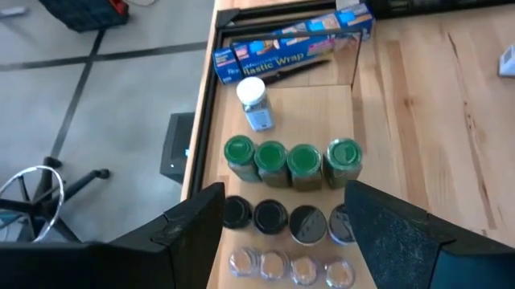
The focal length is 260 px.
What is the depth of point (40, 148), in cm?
174.0
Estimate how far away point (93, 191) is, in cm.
151.9
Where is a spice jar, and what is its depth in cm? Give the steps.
Location: (304, 156)
Edge pixels: (290, 168), (320, 166)
Size in the image = √((320 - 290)² + (168 - 166)²) = 30 px
True size ≈ 3.8 cm
Distance from the camera = focal length · true size / size in the image = 260 · 3.8 / 30 = 32.9 cm
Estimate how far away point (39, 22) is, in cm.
236.9
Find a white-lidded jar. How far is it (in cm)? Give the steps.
Location: (251, 89)
Edge pixels: (243, 108), (268, 99)
Size in the image = √((268 - 243)² + (108 - 99)²) = 27 px
True size ≈ 4.2 cm
Distance from the camera = focal length · true size / size in the image = 260 · 4.2 / 27 = 40.4 cm
